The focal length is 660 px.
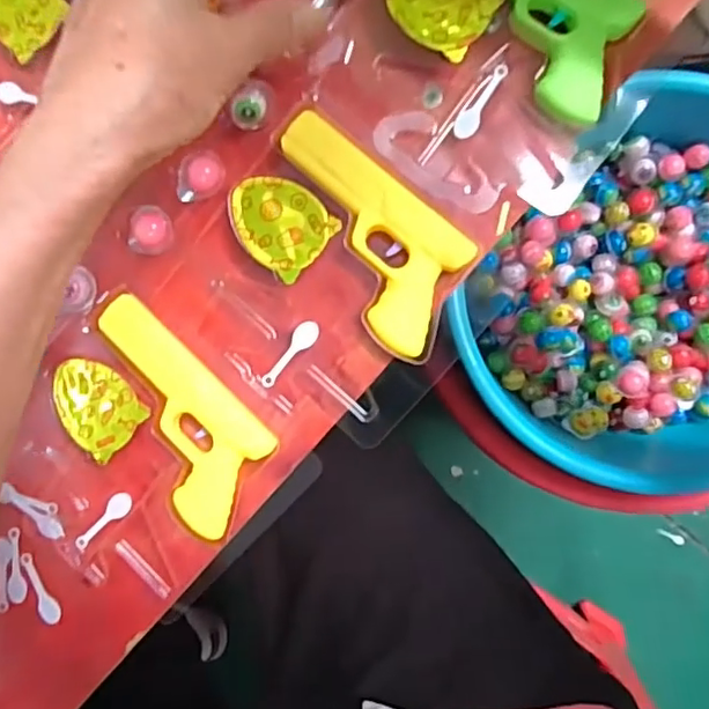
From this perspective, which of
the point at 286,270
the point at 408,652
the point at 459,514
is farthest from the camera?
the point at 459,514

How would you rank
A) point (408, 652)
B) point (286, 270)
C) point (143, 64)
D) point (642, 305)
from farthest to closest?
point (642, 305) > point (408, 652) > point (286, 270) > point (143, 64)

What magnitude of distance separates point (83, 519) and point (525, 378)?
0.345m

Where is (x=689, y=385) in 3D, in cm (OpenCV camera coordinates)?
(24.7, 2.3, 51.5)

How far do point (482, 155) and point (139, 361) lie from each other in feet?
0.636

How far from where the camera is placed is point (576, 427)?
20.51 inches

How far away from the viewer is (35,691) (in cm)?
33.4

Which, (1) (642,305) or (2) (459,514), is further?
(1) (642,305)

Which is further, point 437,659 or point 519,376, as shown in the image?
point 519,376

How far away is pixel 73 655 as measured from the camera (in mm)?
334

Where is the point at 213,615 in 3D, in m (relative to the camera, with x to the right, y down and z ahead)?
(-0.207, 0.379, 0.938)

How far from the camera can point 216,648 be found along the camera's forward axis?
92.7 centimetres

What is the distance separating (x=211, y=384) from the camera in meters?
0.314

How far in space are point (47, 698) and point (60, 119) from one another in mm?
298

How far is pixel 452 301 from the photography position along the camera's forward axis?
456 mm

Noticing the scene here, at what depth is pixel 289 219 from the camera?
31.1 centimetres

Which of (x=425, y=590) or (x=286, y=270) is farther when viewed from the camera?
(x=425, y=590)

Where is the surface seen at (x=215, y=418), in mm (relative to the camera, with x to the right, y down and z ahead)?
(-68, 31, 315)

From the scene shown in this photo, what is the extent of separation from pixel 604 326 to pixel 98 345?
1.255ft

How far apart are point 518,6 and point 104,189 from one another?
21.5 cm

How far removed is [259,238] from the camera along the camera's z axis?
0.312 meters

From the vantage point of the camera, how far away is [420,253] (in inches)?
12.13

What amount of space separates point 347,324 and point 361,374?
1.01 inches
